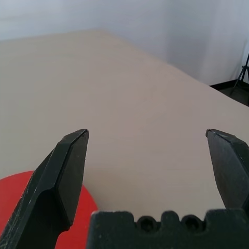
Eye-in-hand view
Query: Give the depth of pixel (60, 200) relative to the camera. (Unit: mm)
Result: 79
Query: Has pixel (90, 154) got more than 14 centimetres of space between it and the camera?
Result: Yes
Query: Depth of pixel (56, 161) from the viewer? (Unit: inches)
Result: 3.4
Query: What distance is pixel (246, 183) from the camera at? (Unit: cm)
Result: 7.7
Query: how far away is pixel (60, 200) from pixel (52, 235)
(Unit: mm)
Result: 14
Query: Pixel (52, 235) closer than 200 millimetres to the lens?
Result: Yes
